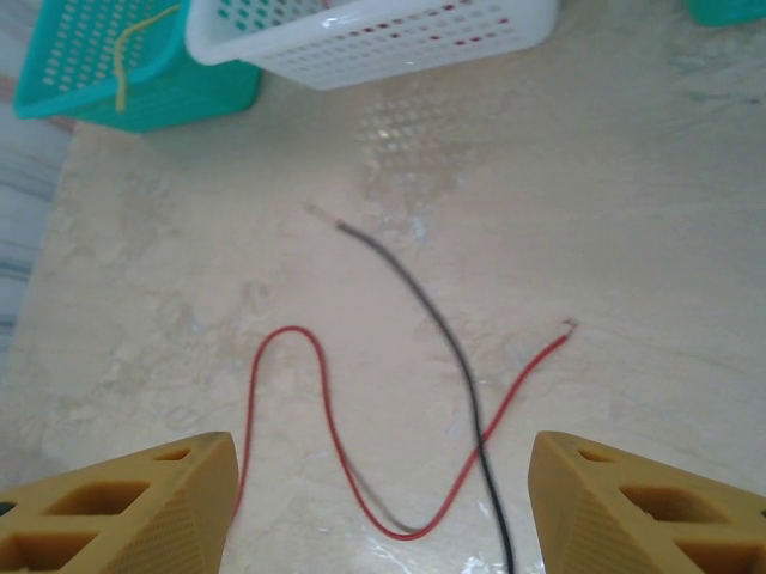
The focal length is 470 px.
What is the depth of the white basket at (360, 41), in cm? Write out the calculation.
Real size: about 23.2 cm
Edge pixels: (187, 44), (534, 44)
Size in pixels = 534 - 187 = 347 px
Depth = focal length * real size / size in pixels = 470 * 23.2 / 347 = 31.4 cm
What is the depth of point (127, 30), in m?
0.51
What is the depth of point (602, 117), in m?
0.28
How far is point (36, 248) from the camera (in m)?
0.65
